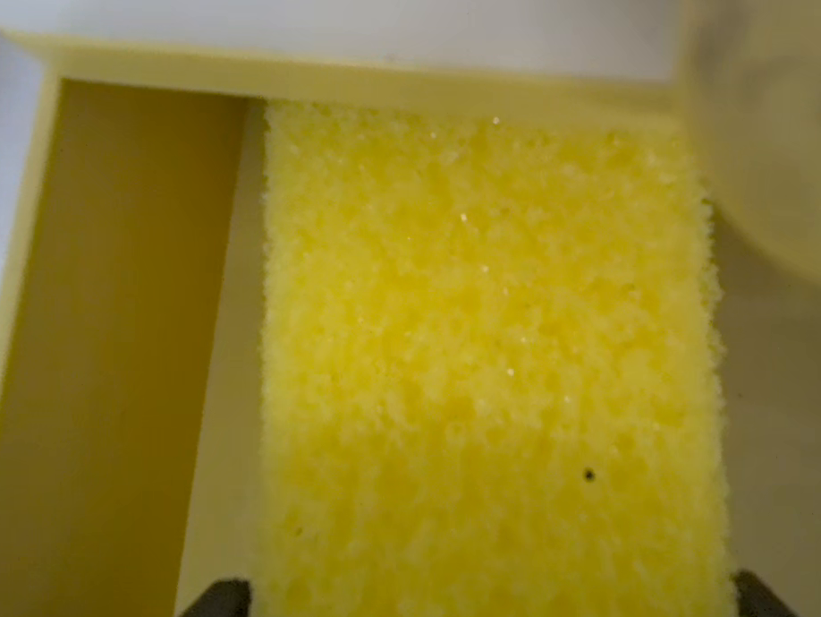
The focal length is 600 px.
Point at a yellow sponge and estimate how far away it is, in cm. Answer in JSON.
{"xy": [486, 346], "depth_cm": 8.7}
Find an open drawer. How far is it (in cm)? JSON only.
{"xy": [111, 298], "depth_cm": 10.0}
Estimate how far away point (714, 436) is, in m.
0.086
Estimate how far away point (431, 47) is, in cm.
6.5
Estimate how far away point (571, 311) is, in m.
0.088
